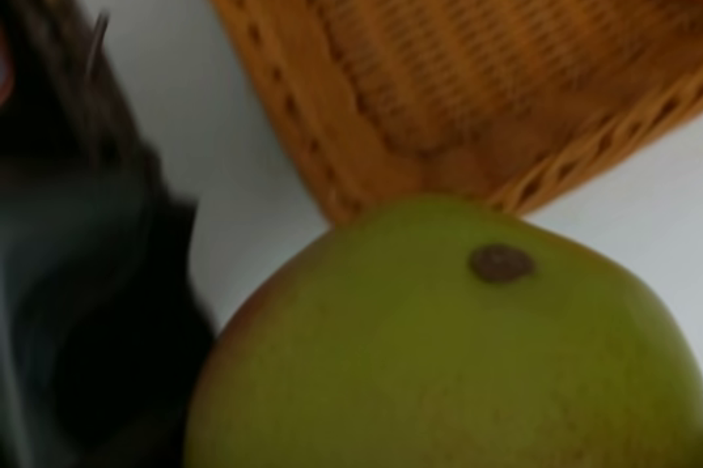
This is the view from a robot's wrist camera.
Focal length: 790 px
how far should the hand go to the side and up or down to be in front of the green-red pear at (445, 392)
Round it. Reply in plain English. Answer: The offset is 0 cm to the left and 3 cm up.
